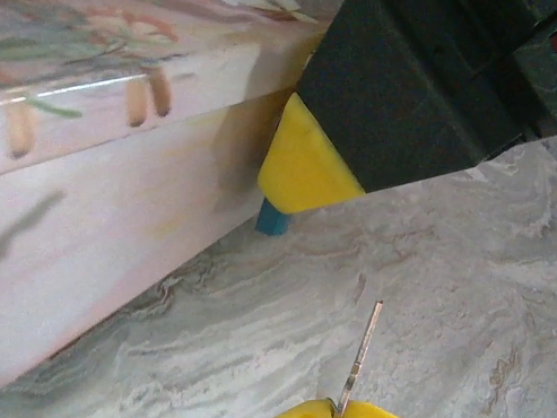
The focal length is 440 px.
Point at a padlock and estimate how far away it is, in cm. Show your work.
Position in the image: (273, 220)
Edge pixels: (259, 214), (288, 224)
Size in pixels = sqrt((288 - 259)^2 + (224 - 214)^2) = 31 px
Physical size ≈ 1.1 cm
Depth = focal length * physical size / size in pixels = 440 * 1.1 / 31 = 15.6 cm
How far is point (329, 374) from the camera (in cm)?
23.1
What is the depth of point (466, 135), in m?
0.097
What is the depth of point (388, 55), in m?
0.097
